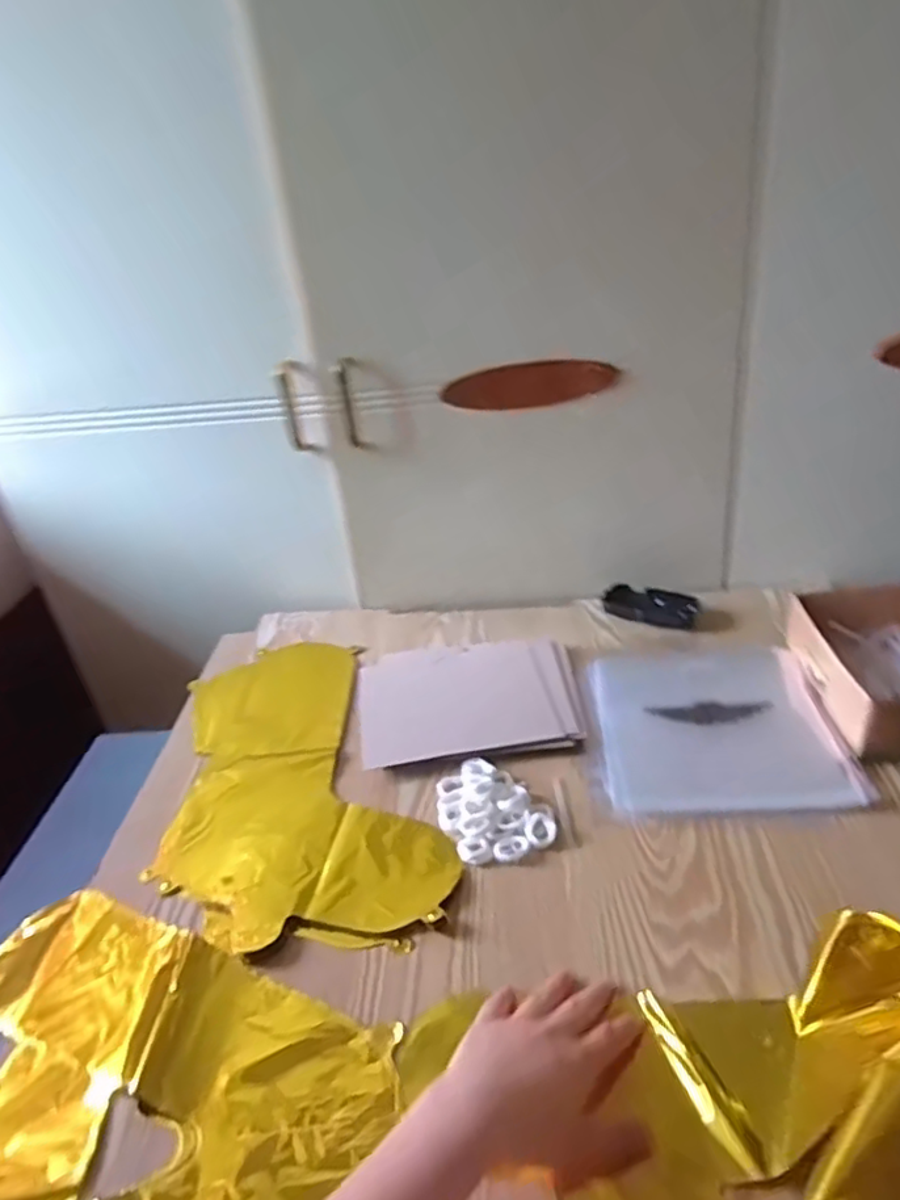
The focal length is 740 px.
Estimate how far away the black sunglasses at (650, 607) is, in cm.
88.3
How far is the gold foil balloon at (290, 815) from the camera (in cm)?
69.5
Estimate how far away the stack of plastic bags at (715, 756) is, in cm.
70.3
